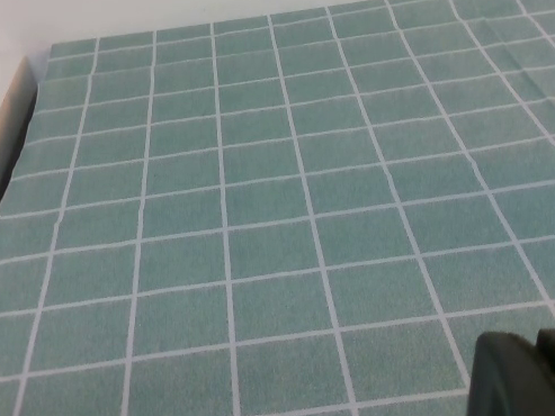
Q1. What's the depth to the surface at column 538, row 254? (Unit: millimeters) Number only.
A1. 334

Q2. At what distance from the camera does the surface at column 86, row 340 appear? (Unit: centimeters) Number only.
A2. 32.1

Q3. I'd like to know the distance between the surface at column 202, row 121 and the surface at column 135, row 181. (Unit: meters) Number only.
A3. 0.071

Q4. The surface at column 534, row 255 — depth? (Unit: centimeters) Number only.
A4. 33.4

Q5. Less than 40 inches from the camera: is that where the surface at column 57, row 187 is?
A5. Yes.

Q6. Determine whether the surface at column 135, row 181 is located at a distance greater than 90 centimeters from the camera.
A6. No.

